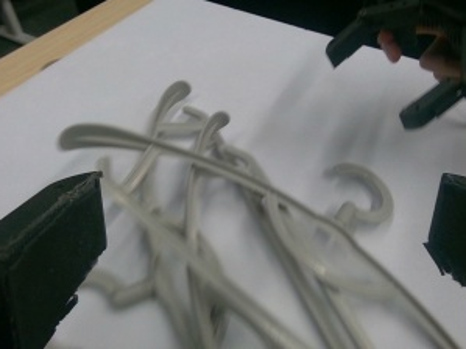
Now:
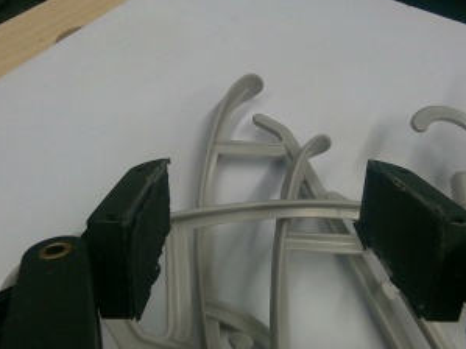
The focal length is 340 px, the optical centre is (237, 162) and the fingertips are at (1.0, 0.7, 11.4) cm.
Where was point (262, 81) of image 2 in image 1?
[190, 85]
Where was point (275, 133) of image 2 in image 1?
[196, 116]
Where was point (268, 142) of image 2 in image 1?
[192, 122]
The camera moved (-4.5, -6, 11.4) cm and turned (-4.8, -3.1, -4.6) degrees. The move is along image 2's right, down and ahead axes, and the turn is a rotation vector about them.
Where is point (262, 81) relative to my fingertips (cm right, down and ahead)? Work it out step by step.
Same point in image 1: (190, 85)
Lens distortion: small
Corrected for the turn = (190, 85) rotated by (4.8, 3.1, 4.6) degrees = (215, 52)
Parallax in x = 215 - 262 = -47 px
Pixels from centre = 215 - 237 = -22 px
Depth = (focal length * move right - pixels from centre * move ahead) / parallax = (340 * (-4.5) - (-22) * 11.4) / (-47) = (-1530 - (-250.8)) / (-47) = -1279.2 / (-47) = 27.2 cm
Right of the camera = (x - centre x) * depth / focal length = (262 - 237) * 27.2 / 340 = 2.0 cm
Down from the camera = (y - centre y) * depth / focal length = (81 - 162) * 27.2 / 340 = -6.5 cm
Offset = (right, down, depth) - fingertips = (2.0, -6.5, 27.2) - (1.0, 0.7, 11.4) = (1.0, -7.2, 15.8) cm
Is that point where the fingertips would close? no
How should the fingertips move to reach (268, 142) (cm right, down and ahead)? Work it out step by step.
Same point in image 1: (192, 122)
Lens distortion: small
Corrected for the turn = (192, 122) rotated by (4.8, 3.1, 4.6) degrees = (215, 90)
Parallax in x = 215 - 268 = -53 px
Pixels from centre = 215 - 237 = -22 px
Depth = (focal length * move right - pixels from centre * move ahead) / parallax = (340 * (-4.5) - (-22) * 11.4) / (-53) = (-1530 - (-250.8)) / (-53) = -1279.2 / (-53) = 24.1 cm
Right of the camera = (x - centre x) * depth / focal length = (268 - 237) * 24.1 / 340 = 2.2 cm
Down from the camera = (y - centre y) * depth / focal length = (142 - 162) * 24.1 / 340 = -1.4 cm
Offset = (right, down, depth) - fingertips = (2.2, -1.4, 24.1) - (1.0, 0.7, 11.4) = (1.2, -2.1, 12.7) cm
Is that point where the fingertips would close? no
